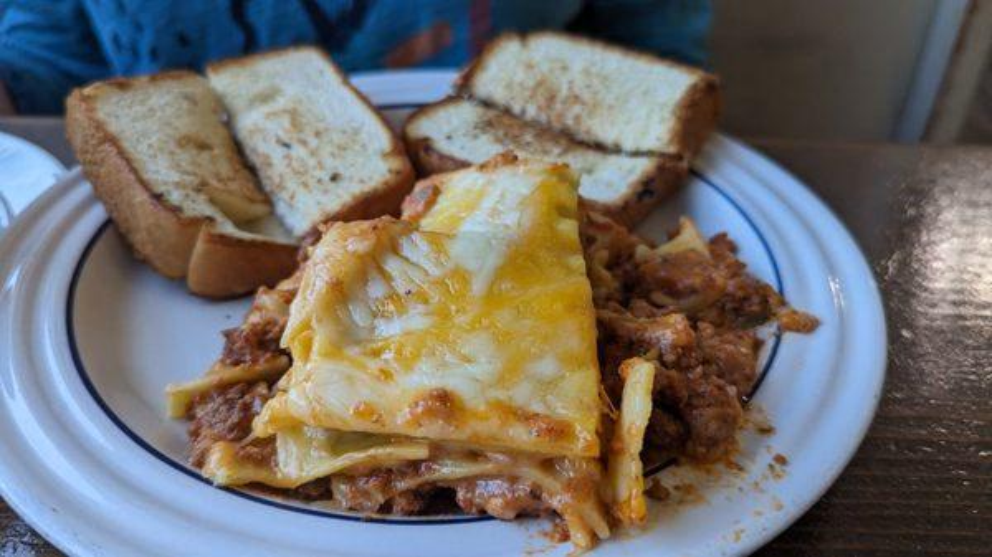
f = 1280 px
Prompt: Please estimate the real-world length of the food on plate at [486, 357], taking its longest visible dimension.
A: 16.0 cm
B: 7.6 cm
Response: A

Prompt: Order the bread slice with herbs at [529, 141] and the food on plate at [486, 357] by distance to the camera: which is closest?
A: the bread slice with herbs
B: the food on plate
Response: B

